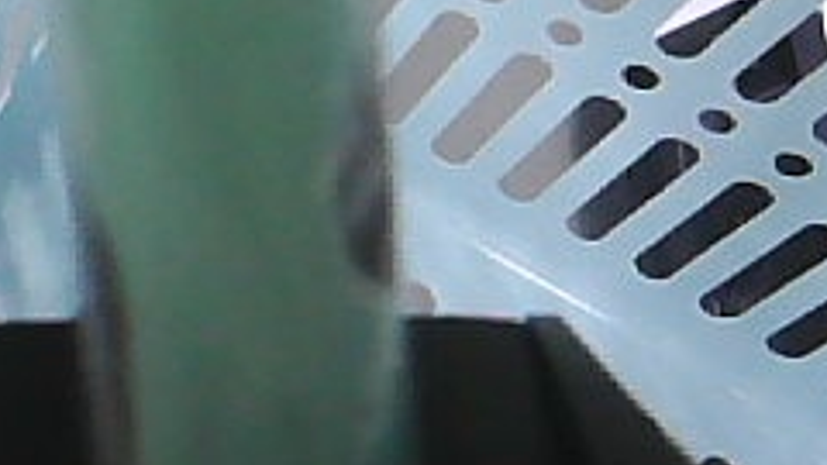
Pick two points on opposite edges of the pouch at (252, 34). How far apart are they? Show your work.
Physical size ~ 1.4 cm
Opposite edges: (59, 60), (366, 19)
Size in the image = sqrt((366 - 59)**2 + (60 - 19)**2) = 310 px
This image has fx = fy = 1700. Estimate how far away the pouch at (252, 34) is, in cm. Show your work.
Distance from the camera = focal length * physical size / size in the image = 1700 * 1.4 / 310 = 7.7 cm
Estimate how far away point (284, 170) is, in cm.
7.6
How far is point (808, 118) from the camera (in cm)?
32.9
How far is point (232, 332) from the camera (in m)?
0.078
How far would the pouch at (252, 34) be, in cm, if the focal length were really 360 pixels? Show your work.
Distance from the camera = focal length * physical size / size in the image = 360 * 1.4 / 310 = 1.6 cm
